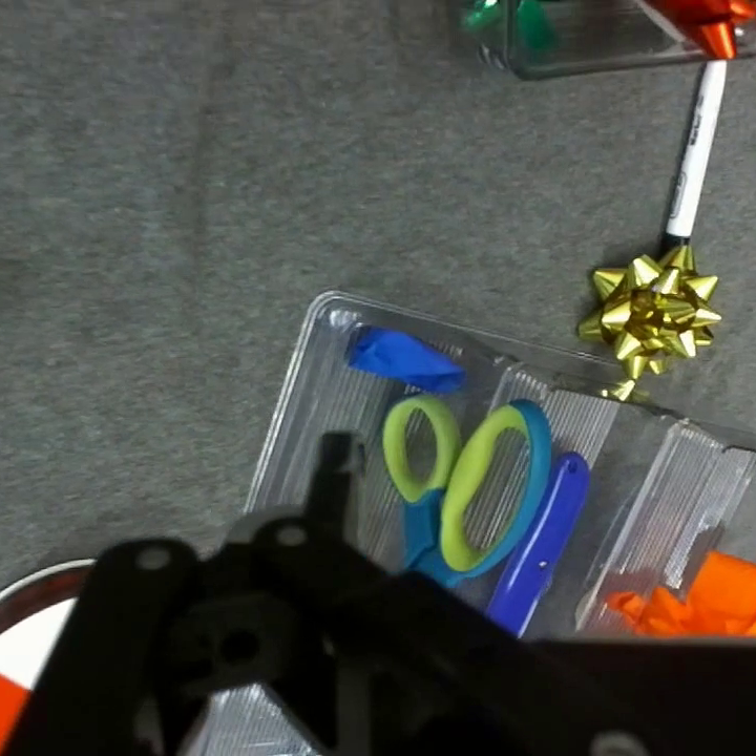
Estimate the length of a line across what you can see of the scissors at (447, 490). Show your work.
Real size ~ 6.7 cm
Edge pixels: (396, 487), (541, 496)
Size in the image = sqrt((541 - 396)**2 + (496 - 487)**2) = 145 px
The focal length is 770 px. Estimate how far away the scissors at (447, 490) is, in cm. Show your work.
Depth = focal length * real size / size in the image = 770 * 6.7 / 145 = 35.6 cm
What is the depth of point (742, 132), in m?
0.419
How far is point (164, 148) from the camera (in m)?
0.274
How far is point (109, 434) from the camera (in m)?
0.306
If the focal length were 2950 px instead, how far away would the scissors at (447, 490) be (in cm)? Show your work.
Depth = focal length * real size / size in the image = 2950 * 6.7 / 145 = 136.3 cm
